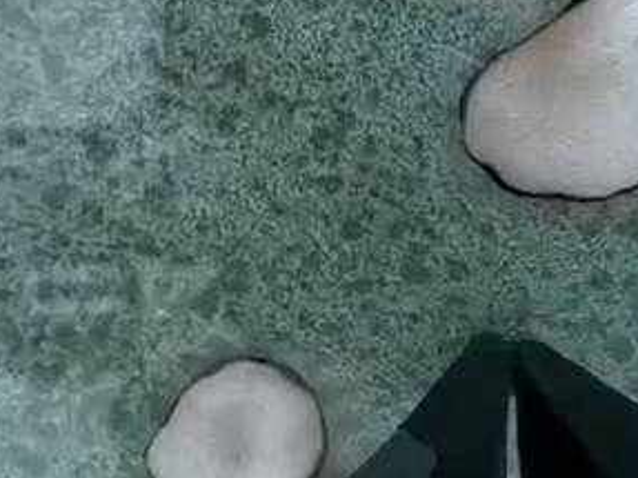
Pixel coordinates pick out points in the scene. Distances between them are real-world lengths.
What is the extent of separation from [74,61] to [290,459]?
66mm

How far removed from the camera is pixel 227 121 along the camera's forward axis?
10.3 cm

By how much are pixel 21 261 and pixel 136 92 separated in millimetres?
30

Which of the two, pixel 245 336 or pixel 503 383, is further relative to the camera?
pixel 245 336

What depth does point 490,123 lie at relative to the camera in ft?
0.330

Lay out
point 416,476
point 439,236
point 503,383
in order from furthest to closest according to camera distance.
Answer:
point 439,236
point 503,383
point 416,476

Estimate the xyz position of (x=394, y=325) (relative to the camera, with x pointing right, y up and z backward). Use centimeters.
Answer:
(1.2, -1.3, -10.9)

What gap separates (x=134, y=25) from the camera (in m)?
0.101

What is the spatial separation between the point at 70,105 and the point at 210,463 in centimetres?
5.7

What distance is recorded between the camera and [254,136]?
10.4 centimetres

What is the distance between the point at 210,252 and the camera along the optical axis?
109 millimetres

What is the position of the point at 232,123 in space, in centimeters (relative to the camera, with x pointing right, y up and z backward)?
(-1.1, 1.6, -10.3)

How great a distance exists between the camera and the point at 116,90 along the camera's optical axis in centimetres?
10.4

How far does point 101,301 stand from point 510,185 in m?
0.062

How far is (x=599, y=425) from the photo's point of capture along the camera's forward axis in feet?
0.232

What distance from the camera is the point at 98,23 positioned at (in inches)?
3.99

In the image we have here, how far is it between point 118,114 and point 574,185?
65 mm

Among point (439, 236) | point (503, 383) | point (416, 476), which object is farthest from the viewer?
point (439, 236)

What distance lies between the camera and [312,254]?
0.108 m

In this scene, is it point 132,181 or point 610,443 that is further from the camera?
point 132,181

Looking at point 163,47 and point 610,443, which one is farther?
point 163,47

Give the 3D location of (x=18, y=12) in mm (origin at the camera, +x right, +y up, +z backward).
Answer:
(-38, 29, -102)

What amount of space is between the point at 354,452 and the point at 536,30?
0.070 meters
